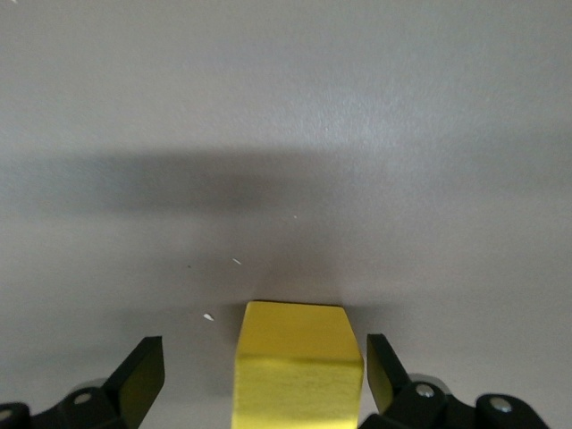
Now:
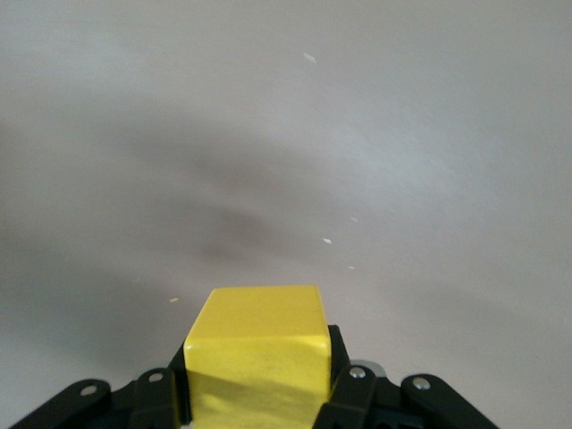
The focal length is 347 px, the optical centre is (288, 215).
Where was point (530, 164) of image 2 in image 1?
[516, 36]
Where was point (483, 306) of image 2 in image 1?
[532, 324]
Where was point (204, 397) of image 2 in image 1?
moved
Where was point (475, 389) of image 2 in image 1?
out of view
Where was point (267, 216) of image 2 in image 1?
[89, 319]
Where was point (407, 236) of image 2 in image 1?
[345, 258]
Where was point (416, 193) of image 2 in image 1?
[327, 176]
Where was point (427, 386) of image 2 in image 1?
on the gripper
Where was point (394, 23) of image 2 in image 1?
out of view
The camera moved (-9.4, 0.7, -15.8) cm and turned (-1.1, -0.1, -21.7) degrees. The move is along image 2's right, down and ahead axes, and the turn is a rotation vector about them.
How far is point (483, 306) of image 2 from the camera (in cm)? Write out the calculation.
In image 1: (532, 324)
Lens distortion: small
Corrected for the turn = (532, 324) rotated by (1.1, 0.1, 21.7) degrees = (475, 399)
Parallax in y = 399 - 306 = 93 px
Pixels from centre = 399 - 215 = 184 px
Depth = (focal length * move down - pixels from centre * move ahead) / parallax = (347 * 0.7 - 184 * (-15.8)) / 93 = (242.9 - (-2907.2)) / 93 = 3150.1 / 93 = 33.9 cm
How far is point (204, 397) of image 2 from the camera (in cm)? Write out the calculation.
In image 1: it moved, so can't triangulate
Depth by eye: about 11.8 cm
